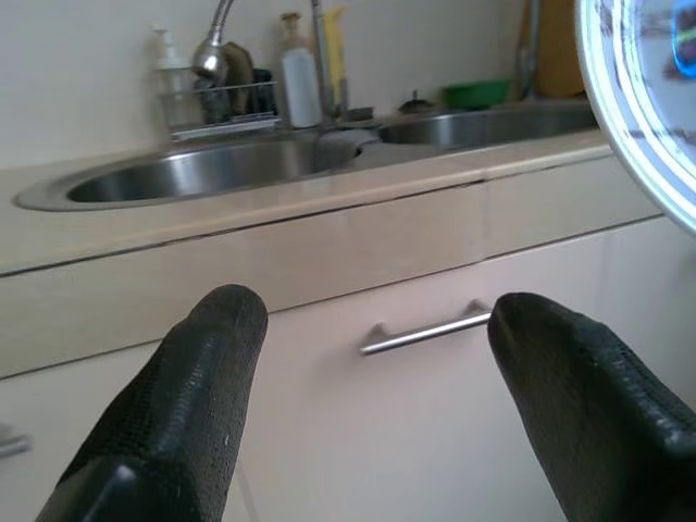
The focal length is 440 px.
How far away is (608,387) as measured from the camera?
0.209 ft

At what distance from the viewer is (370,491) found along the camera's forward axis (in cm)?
47.5

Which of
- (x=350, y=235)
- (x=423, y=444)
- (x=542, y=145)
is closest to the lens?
(x=350, y=235)

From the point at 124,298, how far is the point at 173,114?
56.7 cm

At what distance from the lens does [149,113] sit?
787 millimetres

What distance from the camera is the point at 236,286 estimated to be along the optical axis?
3.99 inches

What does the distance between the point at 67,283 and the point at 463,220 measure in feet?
0.926

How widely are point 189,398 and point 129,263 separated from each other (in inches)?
10.01

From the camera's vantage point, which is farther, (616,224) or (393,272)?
(616,224)

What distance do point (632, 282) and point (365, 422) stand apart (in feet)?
1.006

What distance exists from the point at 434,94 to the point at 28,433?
2.900ft

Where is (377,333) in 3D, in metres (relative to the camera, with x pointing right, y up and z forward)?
(0.024, -0.063, 0.382)

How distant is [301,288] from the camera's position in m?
0.334

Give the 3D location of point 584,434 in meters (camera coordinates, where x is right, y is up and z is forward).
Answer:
(0.036, -0.027, 0.067)

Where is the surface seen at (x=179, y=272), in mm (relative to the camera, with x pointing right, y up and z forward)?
(-114, -8, 297)

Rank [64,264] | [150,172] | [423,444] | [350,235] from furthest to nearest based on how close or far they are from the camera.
[150,172] > [423,444] > [350,235] > [64,264]

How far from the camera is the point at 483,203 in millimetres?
350

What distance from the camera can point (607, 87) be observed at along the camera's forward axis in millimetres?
181

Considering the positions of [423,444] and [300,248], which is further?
[423,444]

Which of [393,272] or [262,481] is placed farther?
[262,481]

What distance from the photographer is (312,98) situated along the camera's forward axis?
0.803m

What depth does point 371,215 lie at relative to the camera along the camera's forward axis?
325mm

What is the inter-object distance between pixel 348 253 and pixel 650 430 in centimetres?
28.0
